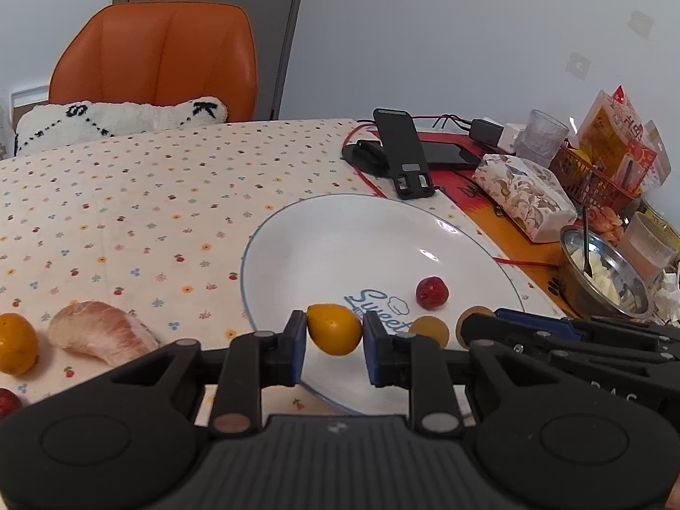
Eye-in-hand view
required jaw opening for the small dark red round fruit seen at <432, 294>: 25 mm
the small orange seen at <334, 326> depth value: 147 mm
